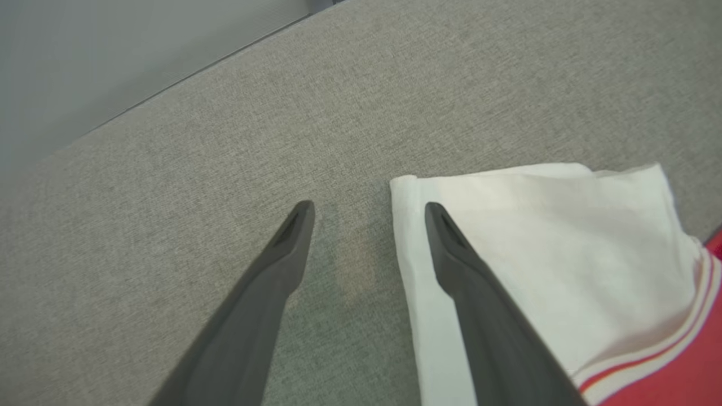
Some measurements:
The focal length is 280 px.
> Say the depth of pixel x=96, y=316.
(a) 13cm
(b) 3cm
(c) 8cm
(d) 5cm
(a) 13cm
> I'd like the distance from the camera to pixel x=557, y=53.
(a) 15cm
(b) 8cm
(a) 15cm
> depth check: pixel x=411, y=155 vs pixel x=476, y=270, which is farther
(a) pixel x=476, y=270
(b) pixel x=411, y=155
(b) pixel x=411, y=155
